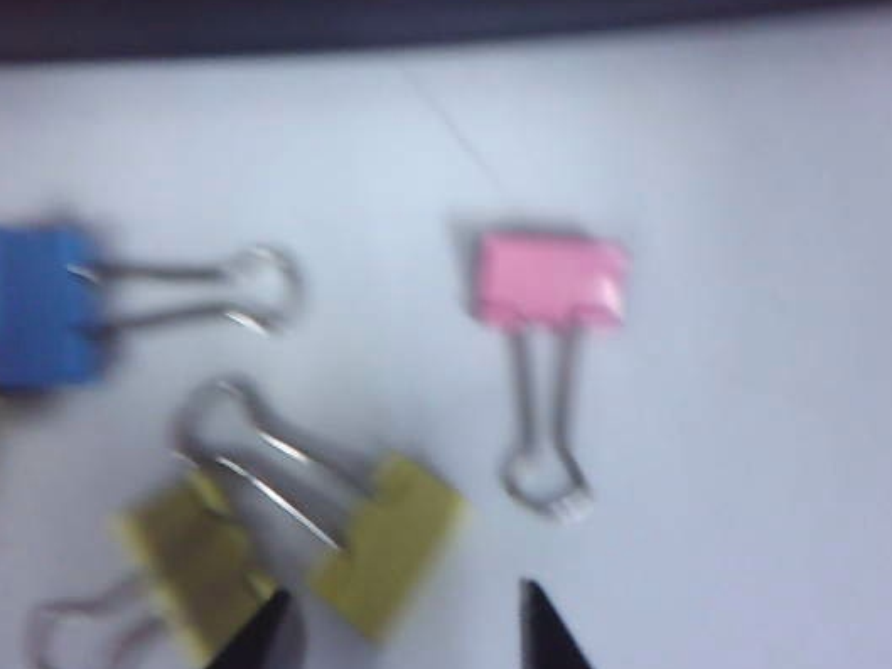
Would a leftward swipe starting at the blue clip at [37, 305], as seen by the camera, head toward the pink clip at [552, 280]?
No
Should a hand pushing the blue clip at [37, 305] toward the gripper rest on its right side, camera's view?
No
